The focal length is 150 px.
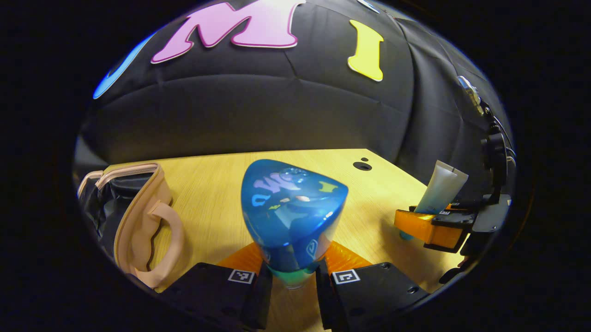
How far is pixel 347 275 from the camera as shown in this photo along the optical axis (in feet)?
0.203

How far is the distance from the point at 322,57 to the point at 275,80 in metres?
0.138

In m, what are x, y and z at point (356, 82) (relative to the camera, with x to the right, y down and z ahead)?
(0.168, -0.268, 0.313)

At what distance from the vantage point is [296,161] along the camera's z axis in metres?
0.344

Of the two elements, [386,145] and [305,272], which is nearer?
[305,272]

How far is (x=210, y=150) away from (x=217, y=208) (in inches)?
7.60

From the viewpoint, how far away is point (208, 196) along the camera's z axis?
8.69 inches

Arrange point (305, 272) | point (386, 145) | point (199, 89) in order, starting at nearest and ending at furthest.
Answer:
point (305, 272) → point (199, 89) → point (386, 145)

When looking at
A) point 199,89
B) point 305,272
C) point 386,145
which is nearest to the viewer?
point 305,272

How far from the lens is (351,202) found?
0.777 ft

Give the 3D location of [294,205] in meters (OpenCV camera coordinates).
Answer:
(0.000, 0.018, 0.063)

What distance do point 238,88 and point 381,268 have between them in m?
0.371

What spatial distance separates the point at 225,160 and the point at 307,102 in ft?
0.824

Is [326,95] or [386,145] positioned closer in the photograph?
[326,95]

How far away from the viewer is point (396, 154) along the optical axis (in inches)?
19.83

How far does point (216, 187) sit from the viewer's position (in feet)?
0.794

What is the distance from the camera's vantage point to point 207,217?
0.586ft

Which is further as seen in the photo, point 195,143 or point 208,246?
point 195,143

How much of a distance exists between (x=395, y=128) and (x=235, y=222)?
58.2 centimetres

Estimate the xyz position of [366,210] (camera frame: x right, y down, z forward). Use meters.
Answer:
(0.120, 0.079, 0.218)

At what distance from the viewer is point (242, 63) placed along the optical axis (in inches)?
8.67

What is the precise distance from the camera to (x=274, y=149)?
36.6 cm

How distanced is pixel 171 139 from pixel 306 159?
355 millimetres
